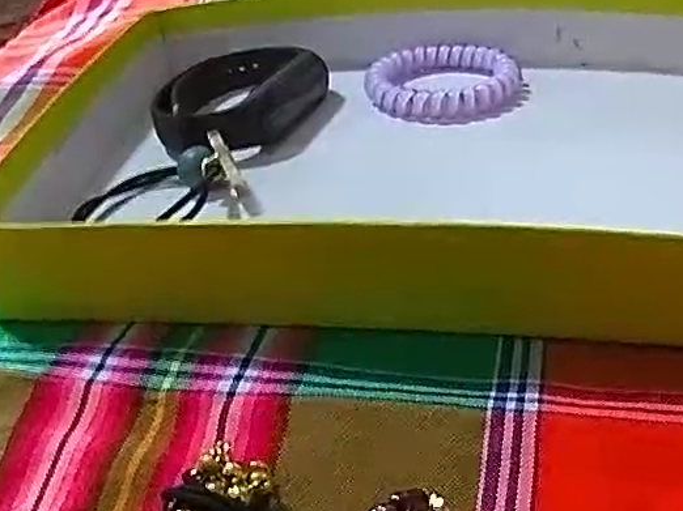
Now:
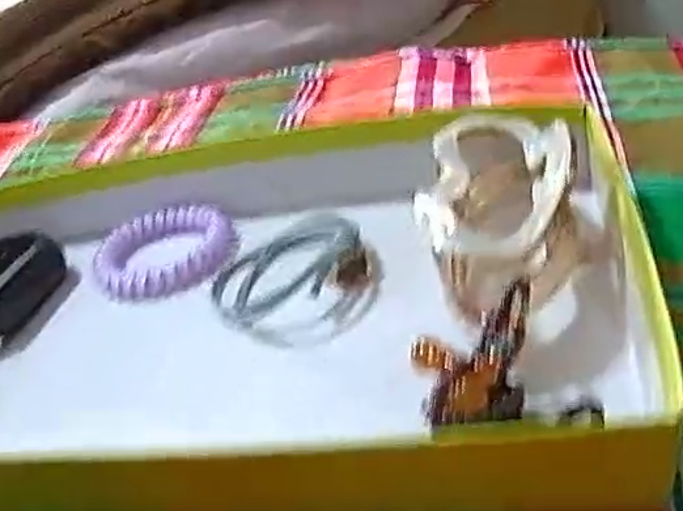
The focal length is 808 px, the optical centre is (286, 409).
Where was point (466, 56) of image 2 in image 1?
out of view
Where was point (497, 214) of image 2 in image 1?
out of view
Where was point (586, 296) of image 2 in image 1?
out of view
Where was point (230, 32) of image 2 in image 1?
out of view
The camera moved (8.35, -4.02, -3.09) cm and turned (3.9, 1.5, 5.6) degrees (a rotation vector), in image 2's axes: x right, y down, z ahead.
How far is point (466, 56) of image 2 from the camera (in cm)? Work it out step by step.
In image 1: out of view, so can't triangulate
Depth ≈ 36.3 cm
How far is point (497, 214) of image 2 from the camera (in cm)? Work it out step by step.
In image 1: out of view, so can't triangulate
Depth ≈ 21.3 cm
